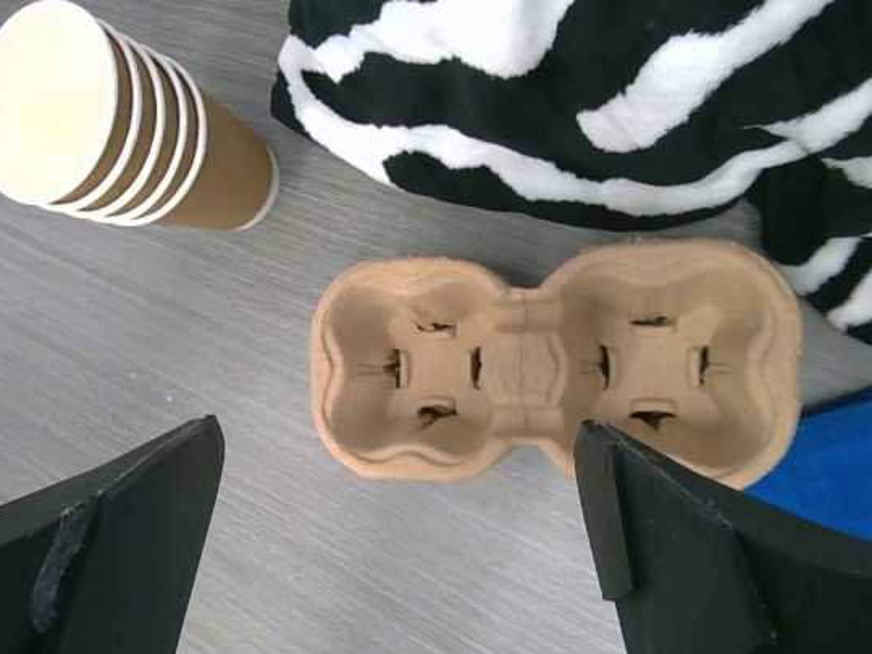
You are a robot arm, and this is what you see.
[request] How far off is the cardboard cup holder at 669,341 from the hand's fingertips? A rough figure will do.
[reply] Something like 20 cm.
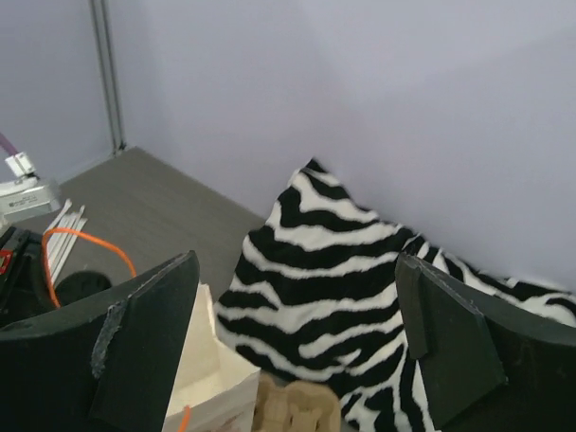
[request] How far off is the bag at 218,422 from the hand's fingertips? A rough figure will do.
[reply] Something like 30 cm.
